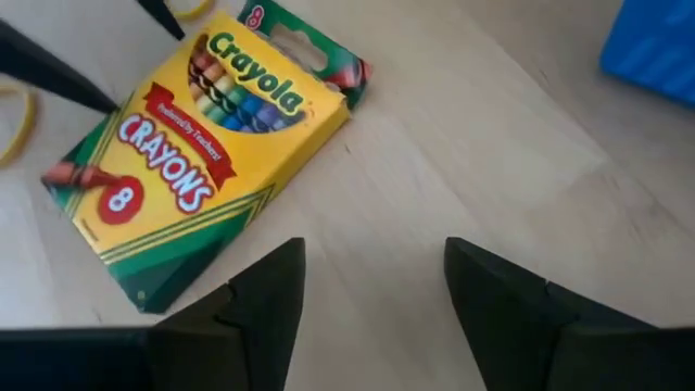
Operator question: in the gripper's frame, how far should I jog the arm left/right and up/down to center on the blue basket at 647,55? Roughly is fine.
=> right: 8 centimeters, then up: 6 centimeters
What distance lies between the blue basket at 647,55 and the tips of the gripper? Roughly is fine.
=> 10 centimeters
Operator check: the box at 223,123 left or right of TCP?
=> left
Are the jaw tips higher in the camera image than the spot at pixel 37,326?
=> yes
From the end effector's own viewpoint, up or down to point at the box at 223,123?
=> up
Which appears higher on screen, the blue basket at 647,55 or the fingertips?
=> the blue basket at 647,55
